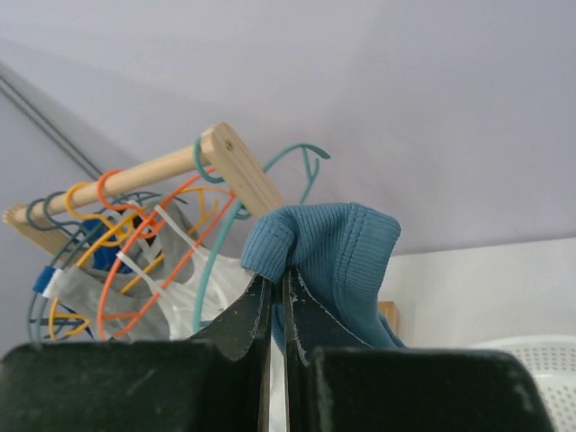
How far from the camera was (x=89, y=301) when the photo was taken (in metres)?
0.556

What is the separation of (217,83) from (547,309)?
0.746 meters

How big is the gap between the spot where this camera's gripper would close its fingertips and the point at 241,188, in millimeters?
250

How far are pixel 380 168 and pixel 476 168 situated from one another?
178 millimetres

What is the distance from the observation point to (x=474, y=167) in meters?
0.662

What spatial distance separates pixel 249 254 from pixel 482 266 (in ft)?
2.522

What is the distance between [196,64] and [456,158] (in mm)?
520

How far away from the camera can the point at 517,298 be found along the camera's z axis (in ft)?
2.209

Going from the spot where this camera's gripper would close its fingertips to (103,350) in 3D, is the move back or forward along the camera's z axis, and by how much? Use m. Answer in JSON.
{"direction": "back", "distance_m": 0.116}

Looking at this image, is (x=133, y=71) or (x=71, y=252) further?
(x=133, y=71)

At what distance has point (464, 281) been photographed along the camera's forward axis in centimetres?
75.0

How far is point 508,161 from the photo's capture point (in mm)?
634

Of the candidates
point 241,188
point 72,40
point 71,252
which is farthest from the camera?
point 72,40

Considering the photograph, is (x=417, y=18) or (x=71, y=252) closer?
(x=417, y=18)

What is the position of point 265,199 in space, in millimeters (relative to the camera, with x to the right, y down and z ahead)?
(-26, -23, 418)

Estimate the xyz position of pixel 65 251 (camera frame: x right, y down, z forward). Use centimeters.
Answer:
(-40.7, 5.9, 63.9)

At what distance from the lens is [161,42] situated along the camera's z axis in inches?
25.45

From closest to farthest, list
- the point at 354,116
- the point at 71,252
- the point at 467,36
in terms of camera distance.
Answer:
1. the point at 467,36
2. the point at 71,252
3. the point at 354,116

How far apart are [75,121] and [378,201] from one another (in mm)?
758

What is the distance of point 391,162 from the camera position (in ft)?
2.310

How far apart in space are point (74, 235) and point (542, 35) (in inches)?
32.16

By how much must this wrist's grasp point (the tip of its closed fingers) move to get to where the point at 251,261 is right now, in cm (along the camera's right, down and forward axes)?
(-0.9, -0.5, -2.6)

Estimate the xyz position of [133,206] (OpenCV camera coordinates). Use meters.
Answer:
(-0.231, -0.019, 0.525)

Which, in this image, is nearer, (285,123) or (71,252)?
(71,252)

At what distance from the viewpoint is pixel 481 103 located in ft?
1.879

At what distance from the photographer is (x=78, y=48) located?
27.70 inches

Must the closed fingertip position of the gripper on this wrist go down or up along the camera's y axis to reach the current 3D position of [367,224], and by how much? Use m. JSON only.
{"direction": "up", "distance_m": 0.018}
